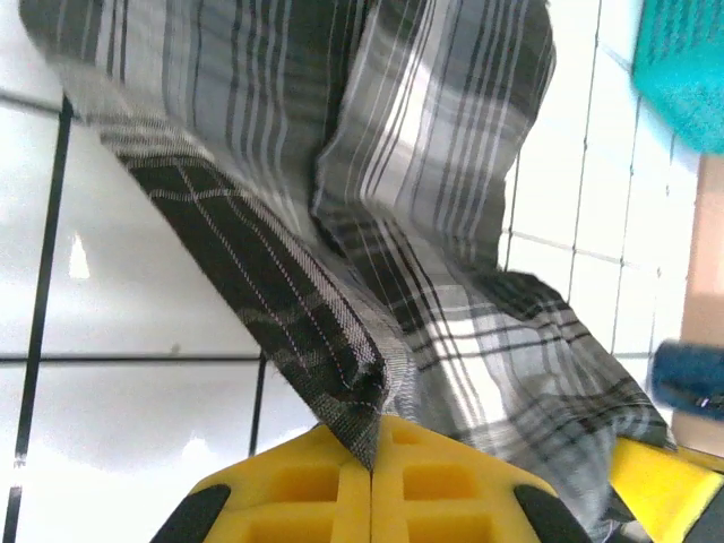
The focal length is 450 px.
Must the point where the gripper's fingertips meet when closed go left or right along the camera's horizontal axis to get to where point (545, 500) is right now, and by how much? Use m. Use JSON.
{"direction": "right", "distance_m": 0.024}

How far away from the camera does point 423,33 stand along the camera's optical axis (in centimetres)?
24.7

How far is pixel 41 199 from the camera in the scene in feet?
0.574

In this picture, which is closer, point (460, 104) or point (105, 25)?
point (105, 25)

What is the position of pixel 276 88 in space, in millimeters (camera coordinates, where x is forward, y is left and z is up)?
(215, 40, 89)

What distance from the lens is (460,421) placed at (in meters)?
0.174

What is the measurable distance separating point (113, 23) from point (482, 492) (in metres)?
0.208

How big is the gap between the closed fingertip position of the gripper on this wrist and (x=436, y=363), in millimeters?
94

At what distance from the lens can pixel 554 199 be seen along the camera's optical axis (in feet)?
1.283

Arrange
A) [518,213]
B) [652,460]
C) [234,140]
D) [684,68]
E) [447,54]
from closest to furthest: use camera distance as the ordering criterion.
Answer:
[652,460] → [234,140] → [447,54] → [518,213] → [684,68]

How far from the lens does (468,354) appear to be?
190 mm

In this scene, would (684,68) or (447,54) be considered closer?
(447,54)

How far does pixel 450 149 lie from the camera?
276mm

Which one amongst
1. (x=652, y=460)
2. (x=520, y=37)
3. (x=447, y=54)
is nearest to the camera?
(x=652, y=460)

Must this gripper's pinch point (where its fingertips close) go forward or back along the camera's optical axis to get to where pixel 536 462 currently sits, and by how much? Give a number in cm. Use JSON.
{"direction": "forward", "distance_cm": 7.6}

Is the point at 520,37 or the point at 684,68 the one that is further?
the point at 684,68

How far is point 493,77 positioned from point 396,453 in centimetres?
27.1

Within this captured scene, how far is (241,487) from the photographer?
0.207 ft

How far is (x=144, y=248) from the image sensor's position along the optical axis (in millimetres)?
197

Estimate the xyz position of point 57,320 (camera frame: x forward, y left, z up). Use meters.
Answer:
(0.180, 0.123, -0.019)

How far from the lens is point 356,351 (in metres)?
0.082

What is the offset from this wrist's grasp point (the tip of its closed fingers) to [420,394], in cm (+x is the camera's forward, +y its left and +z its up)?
(9.0, -2.3, -1.5)

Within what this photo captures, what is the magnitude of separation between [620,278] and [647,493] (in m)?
0.361

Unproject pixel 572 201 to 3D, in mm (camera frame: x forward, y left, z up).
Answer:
(409, -196, 66)

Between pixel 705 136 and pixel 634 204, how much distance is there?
128 millimetres

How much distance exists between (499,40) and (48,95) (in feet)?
0.816

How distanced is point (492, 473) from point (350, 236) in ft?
0.532
